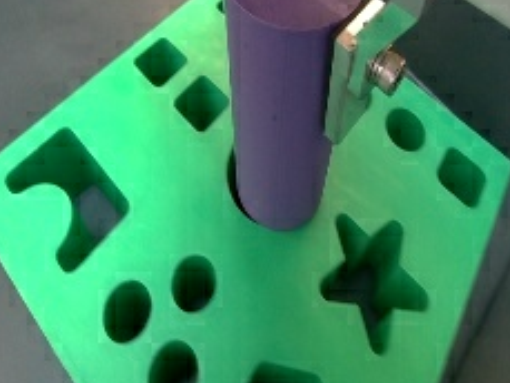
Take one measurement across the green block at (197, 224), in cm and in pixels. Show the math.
Physical size ≈ 23.9 cm
Edge pixels: (25, 136), (449, 353)
Apparent size = √((449 - 25)² + (353 - 136)²) = 476 px
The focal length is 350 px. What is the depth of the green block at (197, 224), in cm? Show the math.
Distance from the camera = focal length × physical size / apparent size = 350 × 23.9 / 476 = 17.6 cm
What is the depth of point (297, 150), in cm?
13.9
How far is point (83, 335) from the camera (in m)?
0.15
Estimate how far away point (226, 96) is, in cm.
22.1
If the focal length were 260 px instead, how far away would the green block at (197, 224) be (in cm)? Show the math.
Distance from the camera = focal length × physical size / apparent size = 260 × 23.9 / 476 = 13.1 cm
